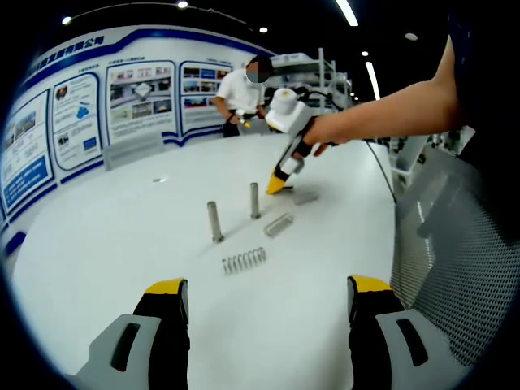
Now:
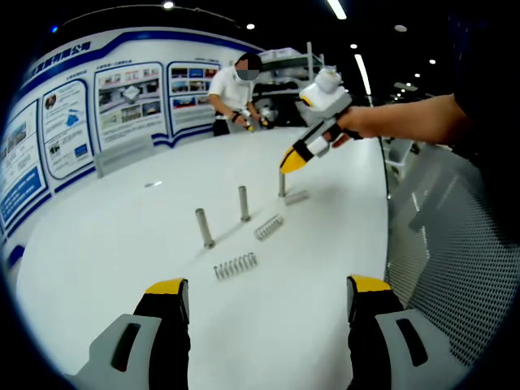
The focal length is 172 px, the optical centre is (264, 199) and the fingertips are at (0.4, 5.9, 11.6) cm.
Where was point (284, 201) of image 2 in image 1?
[294, 200]
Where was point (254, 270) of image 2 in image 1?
[262, 266]
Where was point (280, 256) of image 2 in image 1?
[289, 253]
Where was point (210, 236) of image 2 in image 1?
[220, 230]
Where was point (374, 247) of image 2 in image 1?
[379, 249]
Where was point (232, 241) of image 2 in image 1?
[241, 236]
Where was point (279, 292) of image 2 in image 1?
[287, 289]
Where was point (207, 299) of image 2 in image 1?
[213, 292]
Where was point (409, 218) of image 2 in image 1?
[416, 225]
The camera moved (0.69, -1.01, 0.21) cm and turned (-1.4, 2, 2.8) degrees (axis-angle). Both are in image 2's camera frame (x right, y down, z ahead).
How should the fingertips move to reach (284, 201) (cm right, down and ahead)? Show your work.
In image 1: (294, 200)
Lens distortion: small
Without the rotation = (294, 200) rotated by (1.4, -2, -2.8) degrees = (288, 194)
Disparity in y = 194 − 201 = -7 px, too small to triangulate
Depth ≈ 31.9 cm
Right of the camera = (x − centre x) × depth ÷ focal length = (284 − 264) × 31.9 ÷ 172 = 3.7 cm
Down from the camera = (y − centre y) × depth ÷ focal length = (201 − 199) × 31.9 ÷ 172 = 0.4 cm
Offset = (right, down, depth) − fingertips = (3.7, 0.4, 31.9) − (0.4, 5.9, 11.6) = (3.3, -5.5, 20.3) cm
Between the fingers? no
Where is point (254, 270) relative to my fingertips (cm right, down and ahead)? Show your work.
In image 1: (262, 266)
Lens distortion: small
Without the rotation = (262, 266) rotated by (1.4, -2, -2.8) degrees = (259, 261)
Disparity in y = 261 − 270 = -9 px, too small to triangulate
Depth ≈ 19.0 cm
Right of the camera ≈ -1.2 cm
Down from the camera ≈ 8.3 cm
Offset = (right, down, depth) − fingertips = (-1.2, 8.3, 19.0) − (0.4, 5.9, 11.6) = (-1.6, 2.4, 7.4) cm
Between the fingers? no
